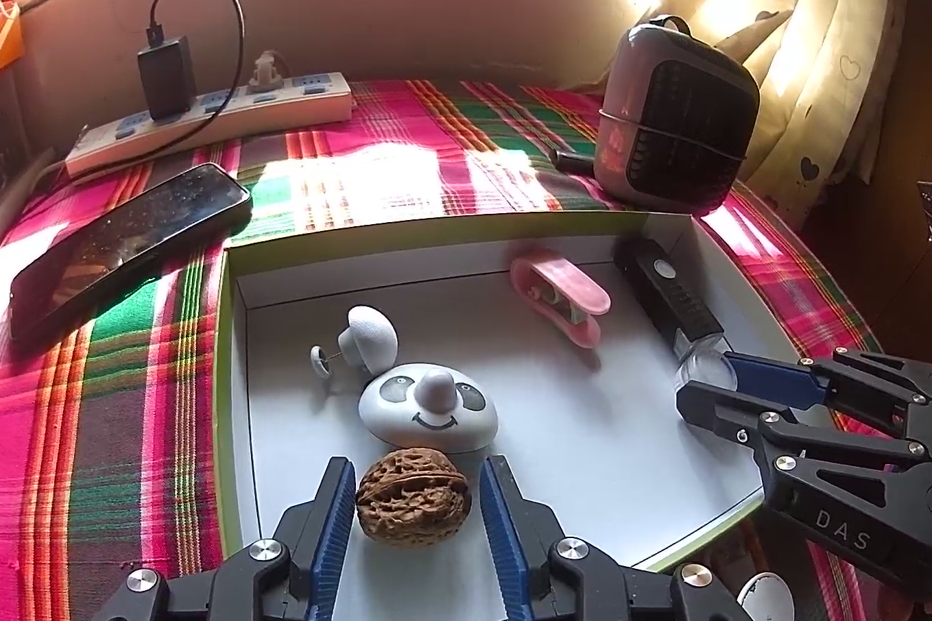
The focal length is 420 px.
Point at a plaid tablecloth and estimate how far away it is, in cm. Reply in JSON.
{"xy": [72, 444], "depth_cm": 13.1}
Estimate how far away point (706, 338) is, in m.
0.16
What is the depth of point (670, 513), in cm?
13.3
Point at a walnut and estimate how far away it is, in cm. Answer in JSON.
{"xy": [413, 503], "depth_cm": 10.4}
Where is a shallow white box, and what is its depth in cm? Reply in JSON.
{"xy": [237, 416], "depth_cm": 13.0}
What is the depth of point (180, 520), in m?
0.12
